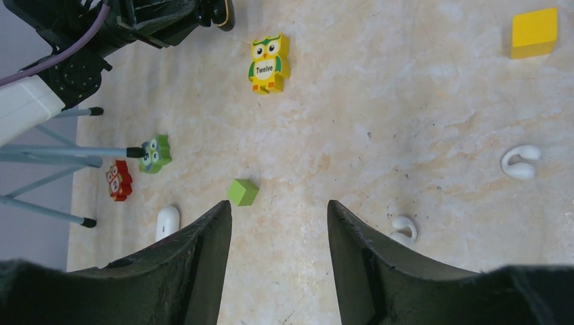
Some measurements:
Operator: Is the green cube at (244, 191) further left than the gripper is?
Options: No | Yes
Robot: Yes
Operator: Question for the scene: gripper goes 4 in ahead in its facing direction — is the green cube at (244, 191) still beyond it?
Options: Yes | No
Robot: Yes
